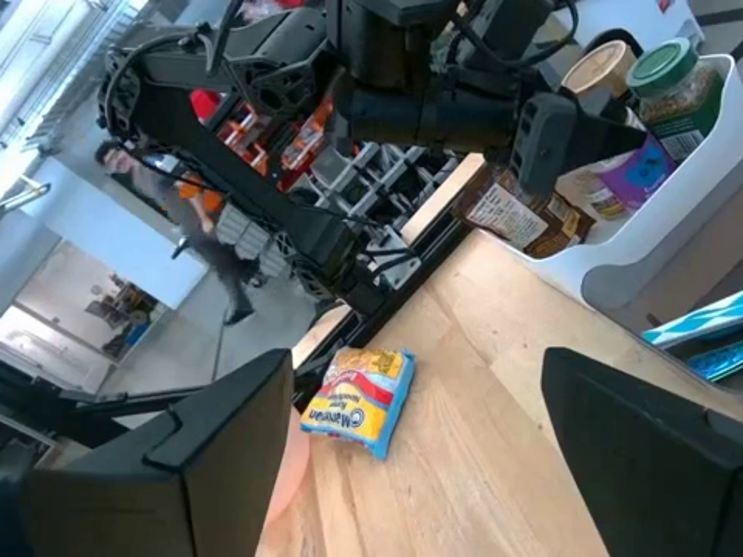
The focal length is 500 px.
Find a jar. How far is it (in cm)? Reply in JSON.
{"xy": [672, 79], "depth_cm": 33.9}
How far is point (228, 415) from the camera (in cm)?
7.2
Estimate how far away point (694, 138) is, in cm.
36.0
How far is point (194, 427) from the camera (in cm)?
6.8
